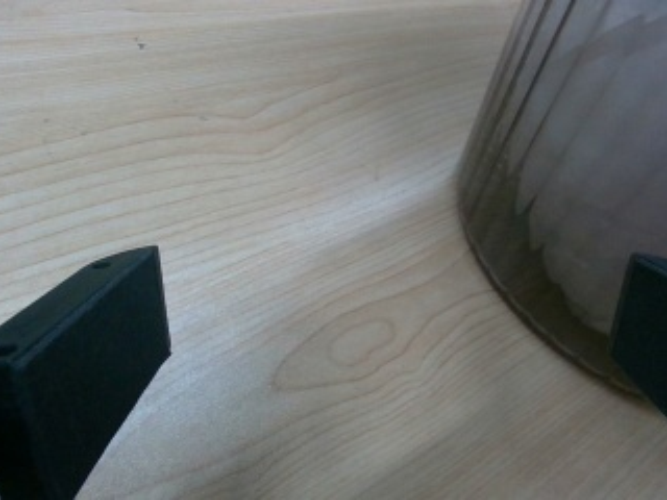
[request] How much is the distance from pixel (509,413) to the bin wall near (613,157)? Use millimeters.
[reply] 82
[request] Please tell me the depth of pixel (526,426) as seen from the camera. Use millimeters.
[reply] 139
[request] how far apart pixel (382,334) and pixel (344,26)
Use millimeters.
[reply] 210
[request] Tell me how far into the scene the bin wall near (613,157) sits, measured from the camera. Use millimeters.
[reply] 117
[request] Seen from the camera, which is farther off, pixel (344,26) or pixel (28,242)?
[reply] pixel (344,26)
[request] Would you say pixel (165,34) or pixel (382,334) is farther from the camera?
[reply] pixel (165,34)
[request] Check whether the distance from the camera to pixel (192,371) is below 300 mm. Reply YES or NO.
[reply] YES
